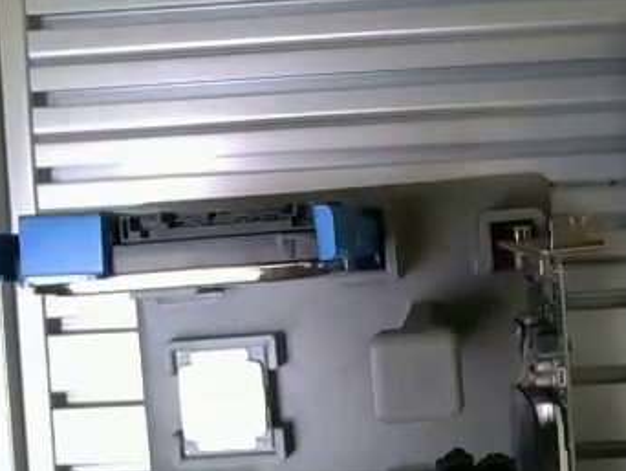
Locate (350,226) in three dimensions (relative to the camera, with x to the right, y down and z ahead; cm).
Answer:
(1.2, -0.3, 21.8)

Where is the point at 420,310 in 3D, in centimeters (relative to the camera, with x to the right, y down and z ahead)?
(5.4, 3.8, 35.6)

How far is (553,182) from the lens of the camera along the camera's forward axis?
35.8 centimetres

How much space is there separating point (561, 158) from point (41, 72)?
0.28 m

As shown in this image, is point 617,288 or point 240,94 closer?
point 617,288

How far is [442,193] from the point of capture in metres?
0.36

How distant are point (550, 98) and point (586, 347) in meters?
0.13

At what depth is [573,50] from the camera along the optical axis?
35.8 cm

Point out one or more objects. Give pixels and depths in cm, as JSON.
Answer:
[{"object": "holder", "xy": [421, 374], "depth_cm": 22.5}]

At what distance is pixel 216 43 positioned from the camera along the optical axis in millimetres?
394

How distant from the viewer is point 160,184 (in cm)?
39.6

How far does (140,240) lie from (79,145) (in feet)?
0.63

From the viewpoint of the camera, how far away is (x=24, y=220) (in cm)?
23.4

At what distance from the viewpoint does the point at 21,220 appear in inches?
9.21

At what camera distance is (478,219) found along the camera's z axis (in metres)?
0.36

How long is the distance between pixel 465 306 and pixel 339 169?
96 mm

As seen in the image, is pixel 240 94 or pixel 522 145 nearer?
pixel 522 145
